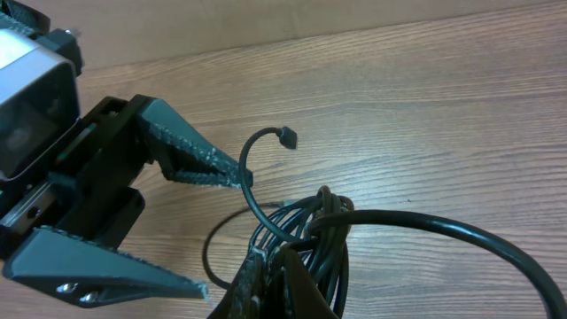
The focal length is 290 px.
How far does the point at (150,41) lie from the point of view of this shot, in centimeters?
Roughly 57.8 cm
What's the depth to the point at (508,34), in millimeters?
Roughly 481 mm
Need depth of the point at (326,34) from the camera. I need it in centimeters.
Roughly 55.9 cm
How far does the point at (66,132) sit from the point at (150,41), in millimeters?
Roughly 515 mm
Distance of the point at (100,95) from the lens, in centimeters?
Roughly 63.6 cm
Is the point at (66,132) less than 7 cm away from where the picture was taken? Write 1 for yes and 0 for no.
0
